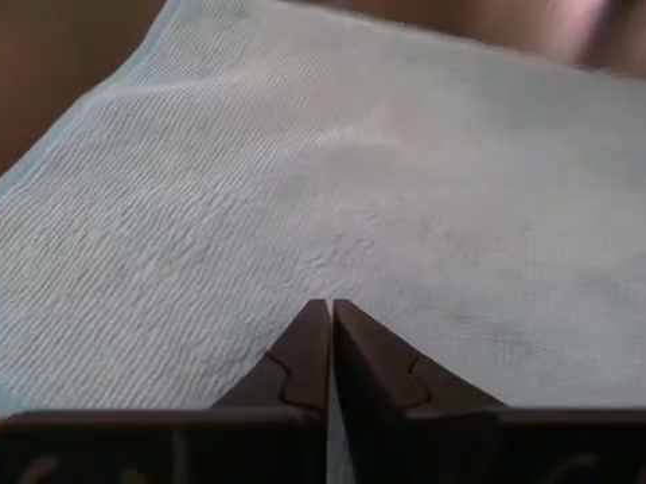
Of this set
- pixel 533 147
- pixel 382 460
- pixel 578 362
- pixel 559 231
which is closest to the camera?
pixel 382 460

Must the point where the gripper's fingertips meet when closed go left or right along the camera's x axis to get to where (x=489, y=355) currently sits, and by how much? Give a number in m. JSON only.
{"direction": "right", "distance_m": 0.047}

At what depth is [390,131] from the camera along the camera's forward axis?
0.588ft

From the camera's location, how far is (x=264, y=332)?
5.10 inches

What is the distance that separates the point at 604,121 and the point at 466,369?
13.6 centimetres

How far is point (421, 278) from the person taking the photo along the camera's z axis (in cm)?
14.2

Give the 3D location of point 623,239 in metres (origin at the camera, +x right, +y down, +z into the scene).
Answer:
(0.104, -0.001, 0.159)

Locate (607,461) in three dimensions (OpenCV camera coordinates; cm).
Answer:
(2.4, 1.9, 3.8)

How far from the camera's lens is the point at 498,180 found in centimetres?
17.0

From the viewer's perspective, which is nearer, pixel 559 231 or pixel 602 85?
pixel 559 231

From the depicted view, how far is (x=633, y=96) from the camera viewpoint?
0.20 m

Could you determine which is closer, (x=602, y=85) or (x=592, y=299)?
(x=592, y=299)

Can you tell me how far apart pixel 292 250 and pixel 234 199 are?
27 mm

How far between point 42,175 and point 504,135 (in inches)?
7.13

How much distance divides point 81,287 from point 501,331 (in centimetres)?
13.0

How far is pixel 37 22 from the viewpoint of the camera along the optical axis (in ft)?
0.64

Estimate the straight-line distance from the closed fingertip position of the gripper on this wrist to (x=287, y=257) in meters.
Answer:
0.04

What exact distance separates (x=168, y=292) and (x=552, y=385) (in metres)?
0.12

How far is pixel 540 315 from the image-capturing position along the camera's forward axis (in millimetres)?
139

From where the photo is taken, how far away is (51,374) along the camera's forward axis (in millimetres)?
114

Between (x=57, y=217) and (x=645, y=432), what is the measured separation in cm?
16.0

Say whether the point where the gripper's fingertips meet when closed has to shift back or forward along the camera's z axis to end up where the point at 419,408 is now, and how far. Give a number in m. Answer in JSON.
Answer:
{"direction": "back", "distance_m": 0.052}

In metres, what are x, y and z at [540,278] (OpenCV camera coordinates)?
(0.070, 0.012, 0.145)

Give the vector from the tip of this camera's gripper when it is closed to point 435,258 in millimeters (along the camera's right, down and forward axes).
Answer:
(34, -14, 35)

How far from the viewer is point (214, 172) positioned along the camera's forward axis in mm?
155

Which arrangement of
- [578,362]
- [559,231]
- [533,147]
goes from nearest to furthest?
[578,362]
[559,231]
[533,147]
